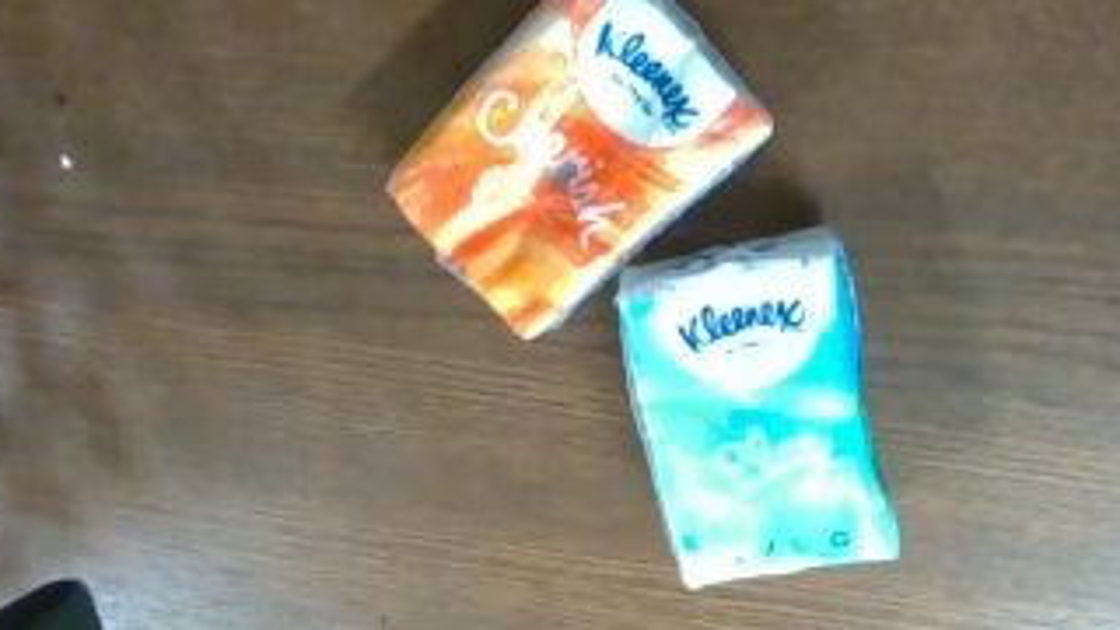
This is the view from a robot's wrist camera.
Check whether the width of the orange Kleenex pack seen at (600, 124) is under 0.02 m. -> No
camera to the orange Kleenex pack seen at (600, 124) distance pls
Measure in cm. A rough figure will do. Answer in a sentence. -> The orange Kleenex pack seen at (600, 124) appears at a camera distance of 25 cm.
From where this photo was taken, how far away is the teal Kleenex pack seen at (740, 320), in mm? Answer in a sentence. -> The teal Kleenex pack seen at (740, 320) has a depth from the camera of 251 mm.
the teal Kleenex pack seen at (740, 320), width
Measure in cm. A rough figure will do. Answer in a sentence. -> Width-wise, the teal Kleenex pack seen at (740, 320) comes in at 5 cm.
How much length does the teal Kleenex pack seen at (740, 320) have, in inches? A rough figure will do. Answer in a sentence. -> The object referred to as the teal Kleenex pack seen at (740, 320) is roughly 3 in long.
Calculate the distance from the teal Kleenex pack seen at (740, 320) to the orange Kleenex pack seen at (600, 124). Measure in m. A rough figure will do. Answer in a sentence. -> Going straight from the teal Kleenex pack seen at (740, 320) to the orange Kleenex pack seen at (600, 124) covers 0.05 m.
